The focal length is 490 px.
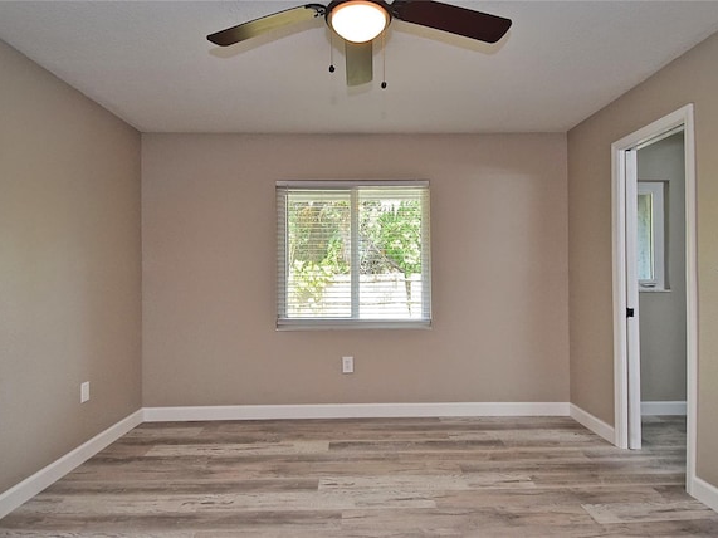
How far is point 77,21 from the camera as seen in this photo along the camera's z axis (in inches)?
88.4

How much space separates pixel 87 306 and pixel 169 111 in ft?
4.71

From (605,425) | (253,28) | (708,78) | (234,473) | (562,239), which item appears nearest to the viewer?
(253,28)

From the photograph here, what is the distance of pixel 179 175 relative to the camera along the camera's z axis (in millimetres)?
3957

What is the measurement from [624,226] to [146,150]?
11.8 feet

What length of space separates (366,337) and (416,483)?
1.43m

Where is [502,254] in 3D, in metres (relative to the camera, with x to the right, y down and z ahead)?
(1.17, -0.12, 4.00)

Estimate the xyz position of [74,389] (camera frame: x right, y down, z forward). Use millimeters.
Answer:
(-1751, 740, 3010)

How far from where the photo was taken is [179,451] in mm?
3241

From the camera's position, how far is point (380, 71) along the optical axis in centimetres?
283

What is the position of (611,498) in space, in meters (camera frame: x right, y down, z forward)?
(1.31, 1.19, 2.54)

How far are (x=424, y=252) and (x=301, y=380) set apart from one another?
4.73ft

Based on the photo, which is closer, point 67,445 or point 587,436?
point 67,445

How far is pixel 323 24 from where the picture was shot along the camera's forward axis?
2.35 metres

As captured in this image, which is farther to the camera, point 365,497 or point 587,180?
point 587,180

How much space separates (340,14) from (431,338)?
9.08ft

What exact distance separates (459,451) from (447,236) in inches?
65.5

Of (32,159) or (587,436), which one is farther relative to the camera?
(587,436)

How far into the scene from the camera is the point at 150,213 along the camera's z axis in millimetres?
3943

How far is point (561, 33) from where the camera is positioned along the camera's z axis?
93.9 inches

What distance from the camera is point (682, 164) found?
3964 mm

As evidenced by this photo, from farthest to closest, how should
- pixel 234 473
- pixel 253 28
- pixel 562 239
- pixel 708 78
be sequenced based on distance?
pixel 562 239 > pixel 234 473 > pixel 708 78 > pixel 253 28

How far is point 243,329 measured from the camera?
3942 millimetres
